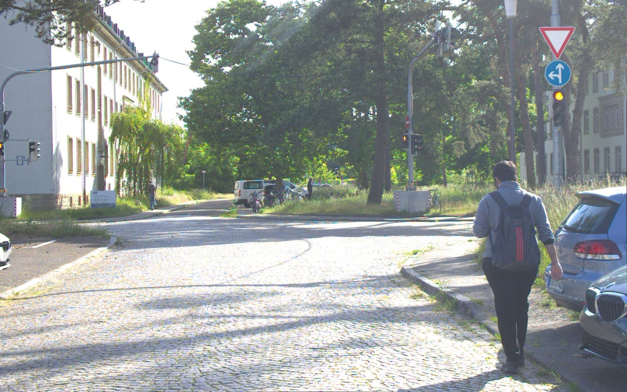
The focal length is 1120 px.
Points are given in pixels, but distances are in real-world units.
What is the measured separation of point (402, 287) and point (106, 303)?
4.59 m

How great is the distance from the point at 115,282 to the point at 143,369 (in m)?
8.66

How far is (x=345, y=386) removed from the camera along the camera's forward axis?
825 centimetres

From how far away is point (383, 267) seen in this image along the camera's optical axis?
20.7m

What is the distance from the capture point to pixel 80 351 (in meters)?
10.1

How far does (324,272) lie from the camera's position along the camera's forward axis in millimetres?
19156

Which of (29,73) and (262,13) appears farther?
(262,13)

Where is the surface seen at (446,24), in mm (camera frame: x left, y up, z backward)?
(-5003, 6144, -41313)

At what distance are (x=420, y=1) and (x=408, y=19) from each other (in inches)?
47.2

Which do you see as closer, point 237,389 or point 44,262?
point 237,389

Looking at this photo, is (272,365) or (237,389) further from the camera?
(272,365)

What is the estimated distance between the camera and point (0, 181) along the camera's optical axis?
57878 mm

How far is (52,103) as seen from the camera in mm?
57915

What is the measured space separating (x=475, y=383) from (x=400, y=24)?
156 feet

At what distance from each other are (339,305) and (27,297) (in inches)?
197

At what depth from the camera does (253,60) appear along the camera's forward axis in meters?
65.9

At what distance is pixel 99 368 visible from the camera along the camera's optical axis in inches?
361

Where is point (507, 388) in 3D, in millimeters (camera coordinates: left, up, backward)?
(-1506, -1499, -8585)

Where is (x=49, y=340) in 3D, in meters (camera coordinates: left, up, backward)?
(2.60, -1.46, -11.10)

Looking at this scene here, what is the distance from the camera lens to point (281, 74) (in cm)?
6416

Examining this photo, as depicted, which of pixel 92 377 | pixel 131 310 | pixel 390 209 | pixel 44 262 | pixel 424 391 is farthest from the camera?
pixel 390 209

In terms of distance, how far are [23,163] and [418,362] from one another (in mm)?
50973

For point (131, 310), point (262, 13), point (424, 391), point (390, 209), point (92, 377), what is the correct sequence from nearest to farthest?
1. point (424, 391)
2. point (92, 377)
3. point (131, 310)
4. point (390, 209)
5. point (262, 13)
